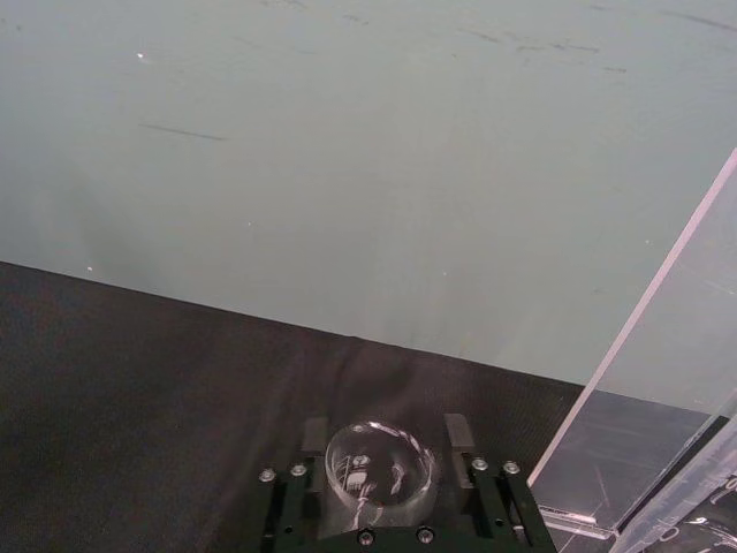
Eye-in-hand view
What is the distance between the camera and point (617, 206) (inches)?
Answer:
23.0 inches.
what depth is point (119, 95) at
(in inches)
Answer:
23.4 inches.
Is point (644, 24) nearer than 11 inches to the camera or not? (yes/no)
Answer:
No.
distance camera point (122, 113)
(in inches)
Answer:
24.0 inches.
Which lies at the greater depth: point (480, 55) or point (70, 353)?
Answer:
Point (480, 55).
